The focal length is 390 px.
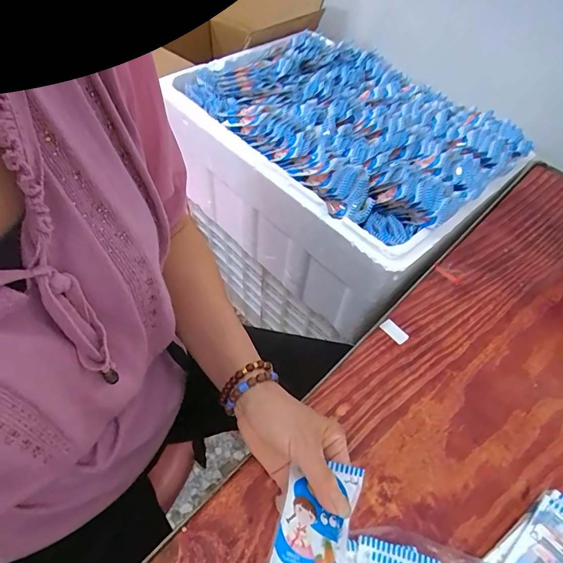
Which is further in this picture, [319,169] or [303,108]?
[303,108]

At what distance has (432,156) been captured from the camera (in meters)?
0.587

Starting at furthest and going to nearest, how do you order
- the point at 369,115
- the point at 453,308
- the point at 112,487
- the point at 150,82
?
the point at 369,115 > the point at 453,308 > the point at 112,487 > the point at 150,82

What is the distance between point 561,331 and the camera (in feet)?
1.521

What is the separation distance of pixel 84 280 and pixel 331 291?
425 millimetres

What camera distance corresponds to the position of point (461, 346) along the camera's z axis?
0.456 metres

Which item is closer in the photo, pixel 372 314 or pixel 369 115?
pixel 372 314

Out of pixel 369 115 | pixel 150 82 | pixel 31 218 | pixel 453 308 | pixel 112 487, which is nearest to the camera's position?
pixel 31 218

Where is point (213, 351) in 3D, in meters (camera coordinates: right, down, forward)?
(-0.067, 0.069, 0.386)

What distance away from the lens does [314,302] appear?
26.72 inches

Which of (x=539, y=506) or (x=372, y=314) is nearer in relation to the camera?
(x=539, y=506)

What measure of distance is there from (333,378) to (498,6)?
949mm

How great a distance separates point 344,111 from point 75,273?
0.555 m

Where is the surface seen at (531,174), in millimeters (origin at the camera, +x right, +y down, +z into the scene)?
(410, -175, 640)

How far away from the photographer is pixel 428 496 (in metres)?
0.367

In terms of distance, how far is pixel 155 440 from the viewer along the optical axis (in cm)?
42.3

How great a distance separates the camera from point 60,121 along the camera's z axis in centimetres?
21.2

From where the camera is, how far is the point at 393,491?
1.207ft

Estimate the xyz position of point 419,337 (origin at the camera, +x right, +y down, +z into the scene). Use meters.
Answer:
(0.164, 0.066, 0.463)

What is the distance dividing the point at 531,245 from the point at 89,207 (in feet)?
1.915

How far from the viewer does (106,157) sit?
9.56 inches

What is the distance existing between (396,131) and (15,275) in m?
0.567

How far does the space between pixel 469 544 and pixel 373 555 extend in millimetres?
94
